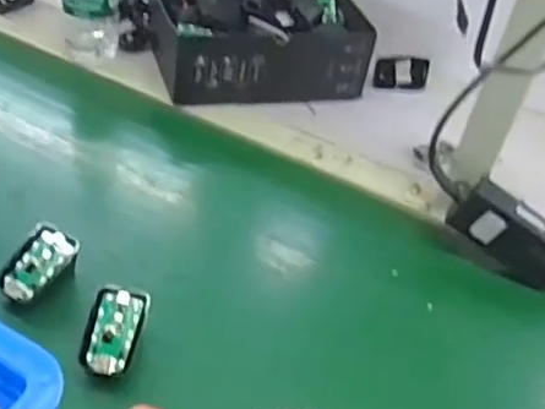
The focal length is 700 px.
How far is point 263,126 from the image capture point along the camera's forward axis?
821mm

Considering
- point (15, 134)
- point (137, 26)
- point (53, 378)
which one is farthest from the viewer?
point (137, 26)

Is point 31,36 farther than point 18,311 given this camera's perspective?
Yes

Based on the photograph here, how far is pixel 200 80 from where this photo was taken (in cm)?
79.6

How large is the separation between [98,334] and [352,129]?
415 millimetres

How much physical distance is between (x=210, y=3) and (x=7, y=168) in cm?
31.0

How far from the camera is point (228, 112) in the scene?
83.6cm

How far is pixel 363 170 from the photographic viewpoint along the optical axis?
0.775 metres

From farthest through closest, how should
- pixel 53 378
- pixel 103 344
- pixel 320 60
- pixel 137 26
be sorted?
pixel 137 26, pixel 320 60, pixel 103 344, pixel 53 378

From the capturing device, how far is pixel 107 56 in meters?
0.877

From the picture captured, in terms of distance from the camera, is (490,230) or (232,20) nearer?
(490,230)

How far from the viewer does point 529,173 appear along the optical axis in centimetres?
81.3

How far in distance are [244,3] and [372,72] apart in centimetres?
19.0

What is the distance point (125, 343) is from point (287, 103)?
16.35 inches

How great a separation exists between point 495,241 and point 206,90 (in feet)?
1.175

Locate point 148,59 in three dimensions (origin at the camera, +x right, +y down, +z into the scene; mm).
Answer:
(-163, -191, 915)

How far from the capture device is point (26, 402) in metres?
0.346

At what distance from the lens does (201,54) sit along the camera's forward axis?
0.775 metres

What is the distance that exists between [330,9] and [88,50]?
31.7 cm

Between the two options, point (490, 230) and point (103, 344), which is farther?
point (490, 230)

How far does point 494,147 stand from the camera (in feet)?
2.195

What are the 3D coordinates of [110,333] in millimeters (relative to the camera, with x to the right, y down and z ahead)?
(-126, 101, 538)

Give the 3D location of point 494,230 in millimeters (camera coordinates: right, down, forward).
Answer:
(200, 24, 655)
